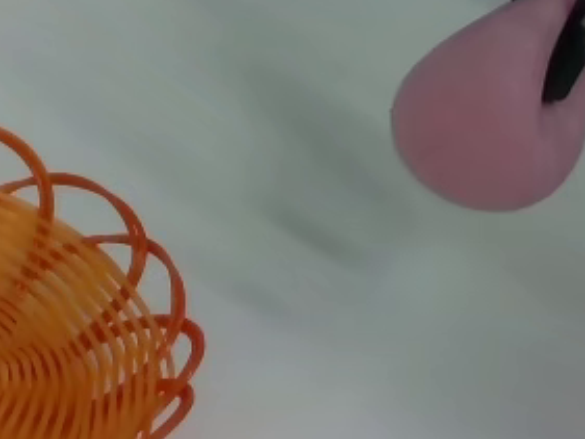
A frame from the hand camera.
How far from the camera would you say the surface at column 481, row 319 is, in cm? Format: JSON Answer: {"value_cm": 46.0}
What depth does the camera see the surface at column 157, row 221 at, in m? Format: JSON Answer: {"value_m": 0.424}
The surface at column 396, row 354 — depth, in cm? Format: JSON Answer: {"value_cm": 42.0}
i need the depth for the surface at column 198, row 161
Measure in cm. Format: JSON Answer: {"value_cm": 46.6}
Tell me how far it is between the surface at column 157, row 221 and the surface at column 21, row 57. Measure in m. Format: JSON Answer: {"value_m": 0.099}
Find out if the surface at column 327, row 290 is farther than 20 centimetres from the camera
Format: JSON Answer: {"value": true}
